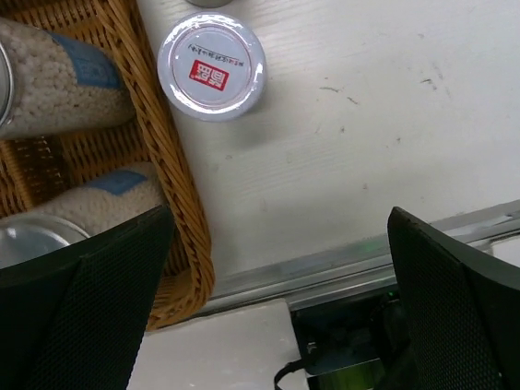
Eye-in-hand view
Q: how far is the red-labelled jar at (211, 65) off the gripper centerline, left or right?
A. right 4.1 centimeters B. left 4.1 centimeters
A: B
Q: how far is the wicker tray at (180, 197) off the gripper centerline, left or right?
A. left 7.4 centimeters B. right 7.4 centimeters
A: A
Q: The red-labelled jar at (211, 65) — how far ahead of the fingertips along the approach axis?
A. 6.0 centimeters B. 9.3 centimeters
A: B
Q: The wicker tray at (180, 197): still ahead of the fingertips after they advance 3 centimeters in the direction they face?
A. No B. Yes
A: B
